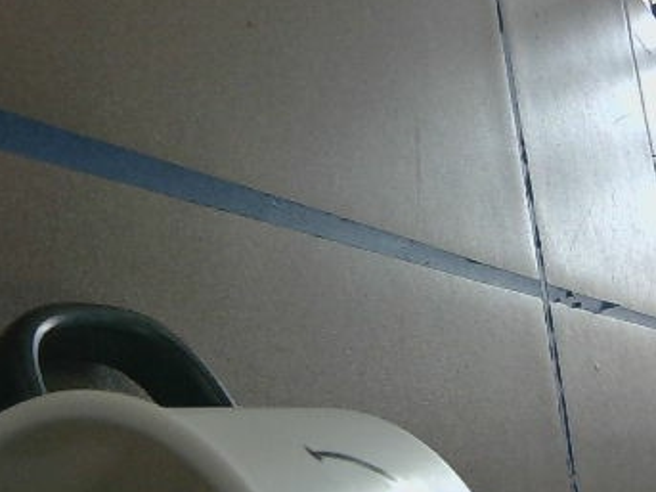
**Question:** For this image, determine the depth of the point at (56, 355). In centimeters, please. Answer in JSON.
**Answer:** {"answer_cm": 20.1}

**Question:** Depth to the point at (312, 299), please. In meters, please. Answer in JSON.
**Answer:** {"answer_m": 0.303}

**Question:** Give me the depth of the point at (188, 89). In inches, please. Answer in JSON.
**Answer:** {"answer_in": 10.6}

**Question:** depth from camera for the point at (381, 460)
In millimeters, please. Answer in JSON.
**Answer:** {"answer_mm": 168}

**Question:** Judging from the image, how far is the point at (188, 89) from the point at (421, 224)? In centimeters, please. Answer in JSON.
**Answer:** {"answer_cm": 15.1}

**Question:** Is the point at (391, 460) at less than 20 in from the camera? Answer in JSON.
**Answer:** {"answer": true}

